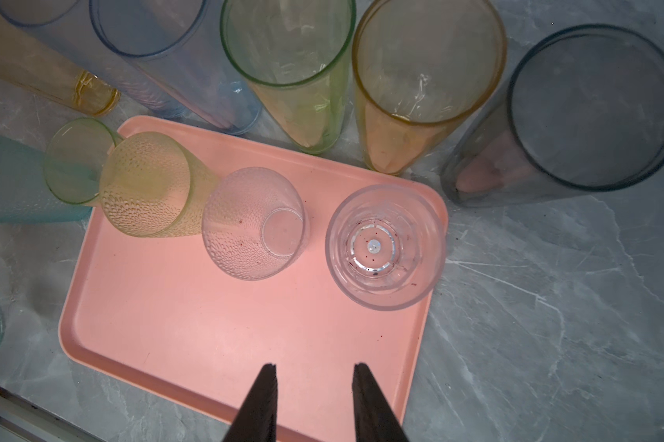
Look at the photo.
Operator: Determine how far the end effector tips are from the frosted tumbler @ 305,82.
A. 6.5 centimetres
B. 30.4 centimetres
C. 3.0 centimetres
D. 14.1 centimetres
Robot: D
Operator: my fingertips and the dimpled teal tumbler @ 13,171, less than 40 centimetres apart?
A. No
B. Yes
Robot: B
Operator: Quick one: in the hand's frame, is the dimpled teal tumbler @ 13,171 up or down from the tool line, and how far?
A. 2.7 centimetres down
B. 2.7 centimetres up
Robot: B
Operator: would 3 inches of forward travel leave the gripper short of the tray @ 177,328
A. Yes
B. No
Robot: A
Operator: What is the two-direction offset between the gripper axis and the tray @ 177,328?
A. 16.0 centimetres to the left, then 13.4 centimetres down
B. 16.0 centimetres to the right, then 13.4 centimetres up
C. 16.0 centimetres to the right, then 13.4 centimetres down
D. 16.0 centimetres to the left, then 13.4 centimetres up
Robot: A
